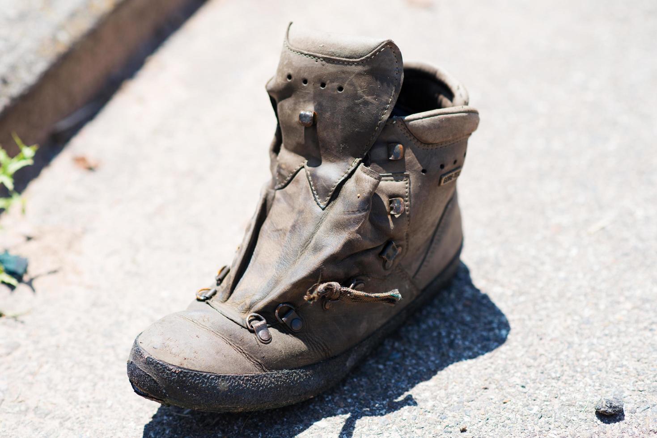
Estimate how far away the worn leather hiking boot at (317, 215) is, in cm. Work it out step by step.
Edge pixels: (391, 41), (210, 410)
True size: about 29.6 cm
Apparent size = sqrt((391 - 210)^2 + (410 - 41)^2) = 411 px
Focal length: about 1510 px
Depth = focal length * true size / apparent size = 1510 * 29.6 / 411 = 108.7 cm
